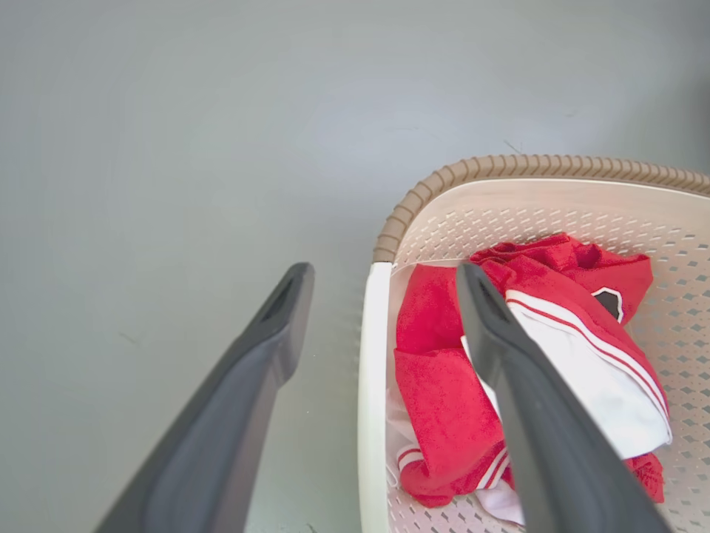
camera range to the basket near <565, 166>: 184mm
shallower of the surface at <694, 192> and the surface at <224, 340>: The surface at <694, 192>
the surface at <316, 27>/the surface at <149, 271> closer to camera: The surface at <149, 271>
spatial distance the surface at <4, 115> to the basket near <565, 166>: 396mm
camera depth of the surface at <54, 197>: 269mm
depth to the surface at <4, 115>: 272mm
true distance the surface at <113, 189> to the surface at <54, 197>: 41mm
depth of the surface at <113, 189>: 278mm
